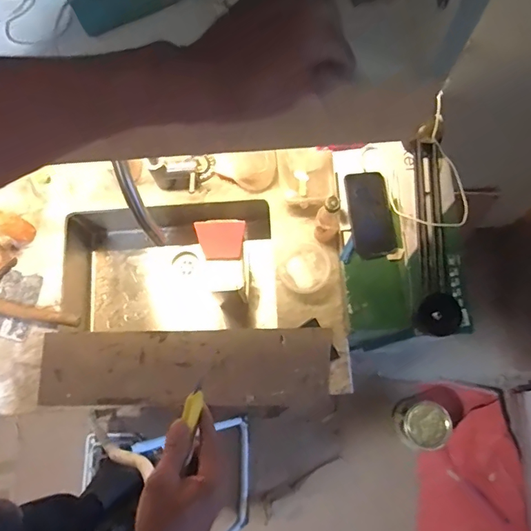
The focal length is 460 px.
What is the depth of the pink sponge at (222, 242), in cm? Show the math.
Opposite edges: (193, 226), (245, 226)
Physical span across the view ~ 11.6 cm
Apparent span = 245 - 193 = 52 px
Depth = focal length * physical span / apparent span = 460 * 11.6 / 52 = 102.6 cm
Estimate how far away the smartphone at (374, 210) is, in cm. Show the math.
Opposite edges: (363, 172), (378, 257)
Physical span across the view ~ 17.4 cm
Apparent span = sqrt((378 - 363)**2 + (257 - 172)**2) = 86 px
Depth = focal length * physical span / apparent span = 460 * 17.4 / 86 = 93.1 cm
